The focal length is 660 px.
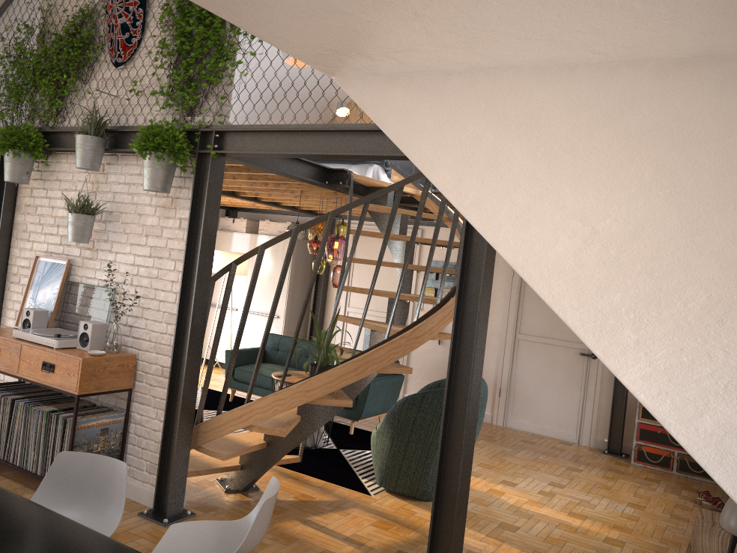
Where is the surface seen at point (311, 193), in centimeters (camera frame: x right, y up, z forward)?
(-57, 83, 658)

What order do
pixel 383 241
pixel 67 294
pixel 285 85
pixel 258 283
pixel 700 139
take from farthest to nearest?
1. pixel 258 283
2. pixel 285 85
3. pixel 67 294
4. pixel 383 241
5. pixel 700 139

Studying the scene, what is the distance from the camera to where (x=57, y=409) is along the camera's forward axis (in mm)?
4431

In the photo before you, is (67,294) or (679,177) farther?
(67,294)

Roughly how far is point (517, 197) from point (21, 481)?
14.8 feet

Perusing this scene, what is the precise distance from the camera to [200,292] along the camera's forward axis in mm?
4263

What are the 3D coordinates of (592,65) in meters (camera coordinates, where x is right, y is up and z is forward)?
(0.44, 0.41, 1.29)

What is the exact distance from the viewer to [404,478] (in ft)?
16.8

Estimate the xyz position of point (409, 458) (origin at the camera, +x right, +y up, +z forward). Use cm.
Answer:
(31, -137, 508)

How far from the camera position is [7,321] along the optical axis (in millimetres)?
5376

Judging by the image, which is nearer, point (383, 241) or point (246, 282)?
point (383, 241)

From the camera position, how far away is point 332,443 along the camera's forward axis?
6462 millimetres

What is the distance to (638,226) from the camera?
4.05 ft

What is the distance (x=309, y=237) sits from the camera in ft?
21.7

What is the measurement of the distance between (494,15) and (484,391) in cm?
437

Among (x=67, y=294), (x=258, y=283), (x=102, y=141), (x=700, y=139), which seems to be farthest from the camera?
(x=258, y=283)

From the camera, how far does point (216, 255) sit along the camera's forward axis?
8.14 meters

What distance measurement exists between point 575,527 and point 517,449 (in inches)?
83.3

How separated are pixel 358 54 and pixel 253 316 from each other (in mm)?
8272

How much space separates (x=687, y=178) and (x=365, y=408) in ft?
19.2

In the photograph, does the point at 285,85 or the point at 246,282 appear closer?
the point at 285,85

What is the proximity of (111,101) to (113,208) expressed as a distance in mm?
798

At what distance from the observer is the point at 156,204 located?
180 inches
